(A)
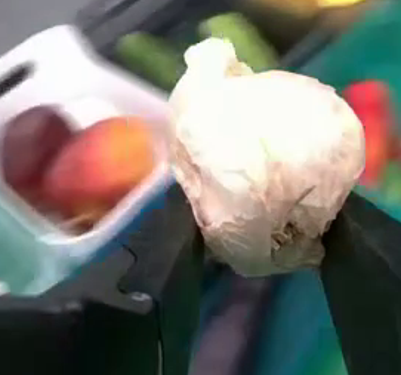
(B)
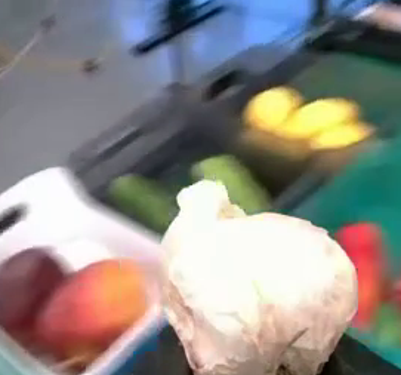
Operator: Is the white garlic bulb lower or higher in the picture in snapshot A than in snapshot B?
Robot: Higher.
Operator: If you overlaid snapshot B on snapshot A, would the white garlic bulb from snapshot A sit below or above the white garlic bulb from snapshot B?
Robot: Above.
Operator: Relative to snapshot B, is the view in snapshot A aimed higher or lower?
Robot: Lower.
